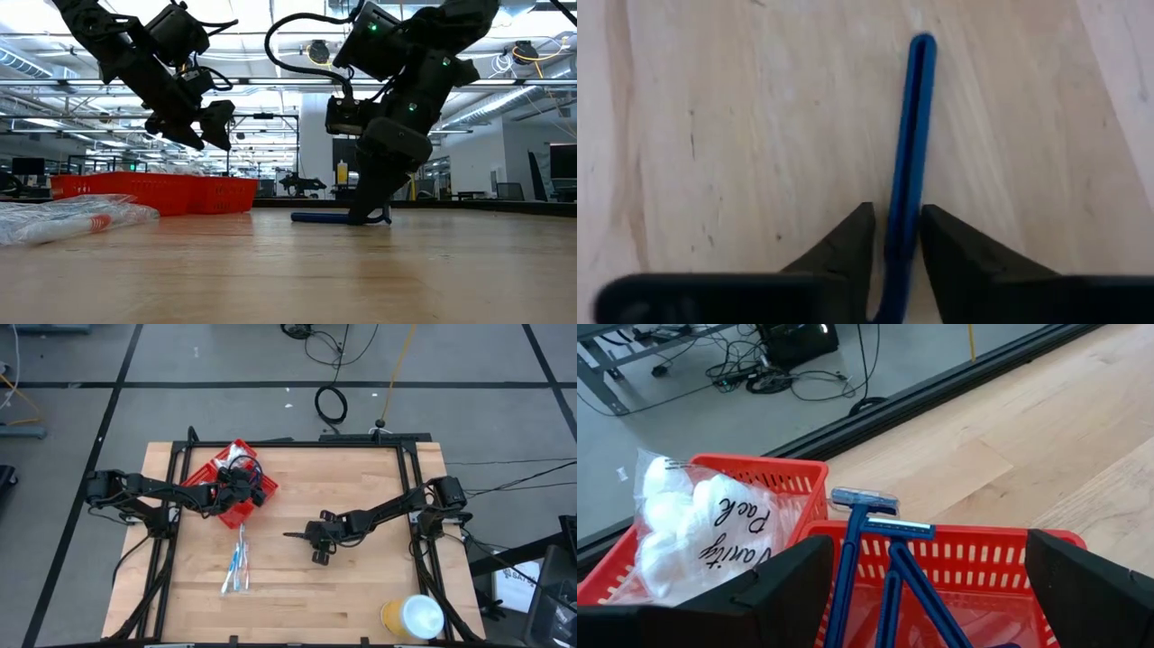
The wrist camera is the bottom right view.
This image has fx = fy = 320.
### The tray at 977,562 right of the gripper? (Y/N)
Y

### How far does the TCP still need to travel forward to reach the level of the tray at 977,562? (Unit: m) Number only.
0.07

